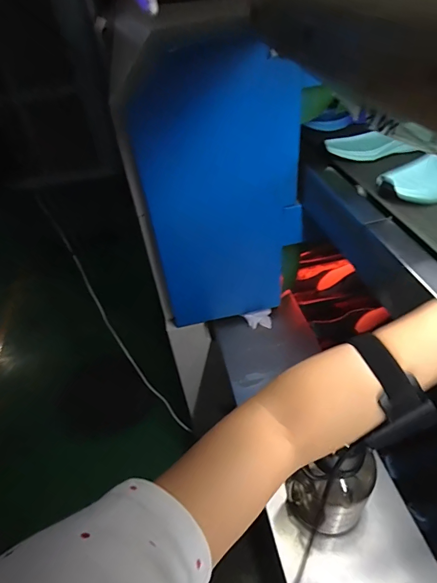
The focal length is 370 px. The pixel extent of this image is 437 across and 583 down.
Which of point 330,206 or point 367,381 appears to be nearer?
point 367,381

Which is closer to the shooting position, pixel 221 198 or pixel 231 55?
pixel 231 55

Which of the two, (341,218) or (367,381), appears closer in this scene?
(367,381)

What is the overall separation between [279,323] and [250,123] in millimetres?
520

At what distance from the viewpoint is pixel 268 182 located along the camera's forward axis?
777mm

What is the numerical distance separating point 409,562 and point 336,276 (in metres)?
0.738

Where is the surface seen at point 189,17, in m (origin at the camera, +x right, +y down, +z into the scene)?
(-0.040, -0.385, 0.525)

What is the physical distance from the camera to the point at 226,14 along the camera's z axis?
54.2cm

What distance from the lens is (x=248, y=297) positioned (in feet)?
3.265

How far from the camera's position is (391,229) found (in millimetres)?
559

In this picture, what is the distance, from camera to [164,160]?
693mm

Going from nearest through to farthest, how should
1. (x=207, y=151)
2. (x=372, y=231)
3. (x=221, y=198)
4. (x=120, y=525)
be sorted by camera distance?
(x=120, y=525) < (x=372, y=231) < (x=207, y=151) < (x=221, y=198)

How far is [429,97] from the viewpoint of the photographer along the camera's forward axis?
244 millimetres

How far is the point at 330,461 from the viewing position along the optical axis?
52.9 cm

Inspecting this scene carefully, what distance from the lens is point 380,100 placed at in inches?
11.45

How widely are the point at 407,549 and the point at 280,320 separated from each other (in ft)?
1.790

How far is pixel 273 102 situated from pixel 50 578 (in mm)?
706

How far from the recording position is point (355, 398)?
0.967ft

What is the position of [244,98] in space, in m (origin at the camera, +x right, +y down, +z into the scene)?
(0.046, -0.337, 0.650)

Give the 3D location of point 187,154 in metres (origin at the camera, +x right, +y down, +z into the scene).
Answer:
(-0.058, -0.257, 0.699)

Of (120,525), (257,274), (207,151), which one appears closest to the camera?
(120,525)

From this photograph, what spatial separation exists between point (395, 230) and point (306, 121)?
1.113 feet

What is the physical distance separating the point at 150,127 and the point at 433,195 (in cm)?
47.0
